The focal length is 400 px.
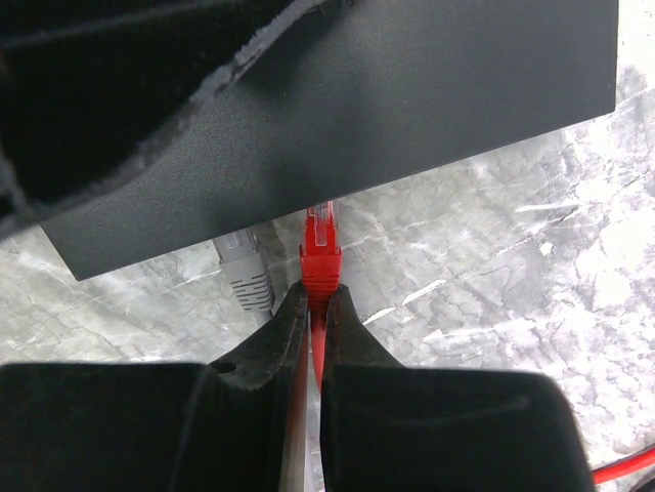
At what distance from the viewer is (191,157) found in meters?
0.10

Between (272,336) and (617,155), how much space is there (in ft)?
0.46

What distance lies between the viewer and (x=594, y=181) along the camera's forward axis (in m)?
0.15

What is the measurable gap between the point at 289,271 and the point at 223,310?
0.095 feet

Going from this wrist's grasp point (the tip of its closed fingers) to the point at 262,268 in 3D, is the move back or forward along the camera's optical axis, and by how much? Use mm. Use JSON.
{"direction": "back", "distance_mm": 21}

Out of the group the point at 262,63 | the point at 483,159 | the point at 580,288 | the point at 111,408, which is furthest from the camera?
the point at 580,288

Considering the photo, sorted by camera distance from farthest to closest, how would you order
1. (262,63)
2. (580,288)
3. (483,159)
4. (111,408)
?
(580,288), (483,159), (262,63), (111,408)

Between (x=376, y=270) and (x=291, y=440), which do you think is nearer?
(x=291, y=440)

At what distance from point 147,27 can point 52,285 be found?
5.07 inches

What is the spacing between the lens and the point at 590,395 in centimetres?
19.7

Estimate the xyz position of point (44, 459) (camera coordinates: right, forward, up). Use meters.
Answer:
(-0.022, 0.030, -0.016)

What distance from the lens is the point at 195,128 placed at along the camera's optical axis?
3.88 inches

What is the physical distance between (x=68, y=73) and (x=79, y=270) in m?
0.09

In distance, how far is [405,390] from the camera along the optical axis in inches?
1.29

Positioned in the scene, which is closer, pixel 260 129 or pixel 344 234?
pixel 260 129

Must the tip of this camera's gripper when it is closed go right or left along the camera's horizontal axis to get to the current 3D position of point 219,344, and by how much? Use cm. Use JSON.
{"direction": "left", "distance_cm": 4.0}

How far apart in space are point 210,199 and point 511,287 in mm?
123

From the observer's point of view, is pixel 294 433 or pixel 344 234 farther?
pixel 344 234

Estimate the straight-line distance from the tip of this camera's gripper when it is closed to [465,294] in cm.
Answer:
5.9

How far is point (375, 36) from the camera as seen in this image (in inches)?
3.76

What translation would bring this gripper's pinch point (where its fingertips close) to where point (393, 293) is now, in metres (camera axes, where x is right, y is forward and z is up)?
(0.028, 0.008, -0.001)

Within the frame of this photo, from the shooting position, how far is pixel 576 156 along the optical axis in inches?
5.65

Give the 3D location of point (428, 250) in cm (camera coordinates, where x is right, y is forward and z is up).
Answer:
(3.5, 15.1, -0.3)

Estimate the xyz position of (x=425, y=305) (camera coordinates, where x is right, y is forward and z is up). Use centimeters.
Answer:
(3.6, 16.2, -2.5)

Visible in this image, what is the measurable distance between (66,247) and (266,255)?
6.0cm

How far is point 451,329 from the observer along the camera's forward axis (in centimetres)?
16.8

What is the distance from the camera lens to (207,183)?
0.10 m
